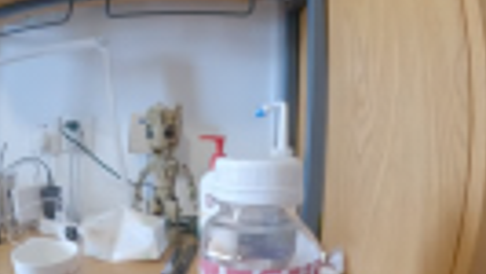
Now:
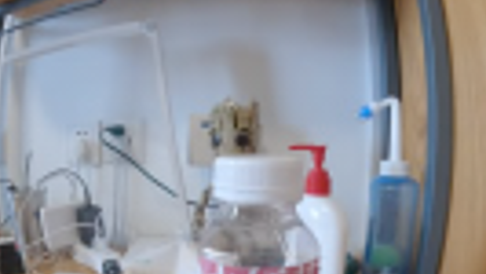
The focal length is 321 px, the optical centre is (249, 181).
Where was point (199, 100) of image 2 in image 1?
[138, 101]
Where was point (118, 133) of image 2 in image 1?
[74, 127]
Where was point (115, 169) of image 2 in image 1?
[70, 157]
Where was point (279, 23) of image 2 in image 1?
[204, 40]
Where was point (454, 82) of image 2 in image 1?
[328, 89]
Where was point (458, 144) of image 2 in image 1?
[328, 135]
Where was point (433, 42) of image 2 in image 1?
[313, 59]
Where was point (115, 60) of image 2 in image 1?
[71, 67]
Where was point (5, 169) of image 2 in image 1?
out of view
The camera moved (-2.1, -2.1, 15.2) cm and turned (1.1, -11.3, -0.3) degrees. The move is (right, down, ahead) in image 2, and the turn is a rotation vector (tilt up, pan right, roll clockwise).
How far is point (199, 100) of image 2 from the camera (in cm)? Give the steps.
Same point in image 1: (138, 101)
Lens distortion: too large to triangulate
Depth ≈ 54.2 cm
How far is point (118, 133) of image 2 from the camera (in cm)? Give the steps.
Same point in image 1: (74, 127)
Lens distortion: too large to triangulate
Depth ≈ 54.5 cm
